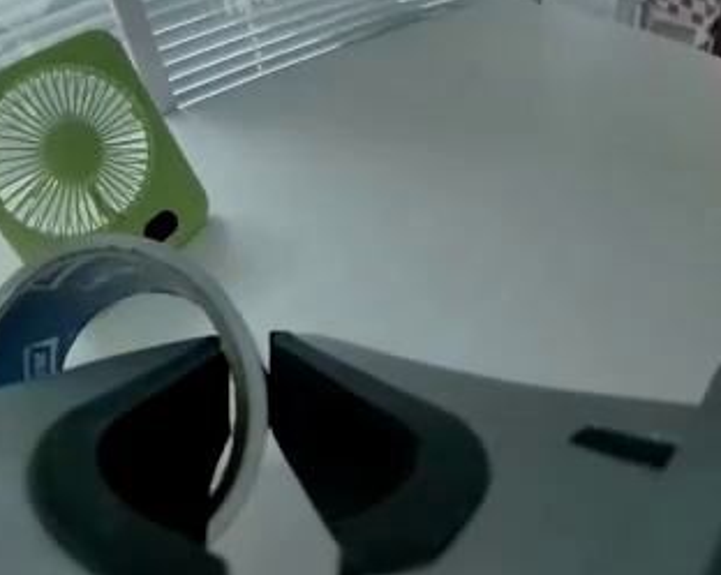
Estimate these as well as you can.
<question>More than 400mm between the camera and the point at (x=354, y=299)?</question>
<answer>No.</answer>
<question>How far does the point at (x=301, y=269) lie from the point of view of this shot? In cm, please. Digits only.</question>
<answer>24.9</answer>
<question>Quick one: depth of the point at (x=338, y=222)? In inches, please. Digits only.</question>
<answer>10.8</answer>
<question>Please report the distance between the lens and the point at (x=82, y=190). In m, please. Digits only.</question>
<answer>0.176</answer>
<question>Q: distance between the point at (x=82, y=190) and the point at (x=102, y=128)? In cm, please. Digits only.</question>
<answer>4.6</answer>
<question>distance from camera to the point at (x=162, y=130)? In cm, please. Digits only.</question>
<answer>19.6</answer>
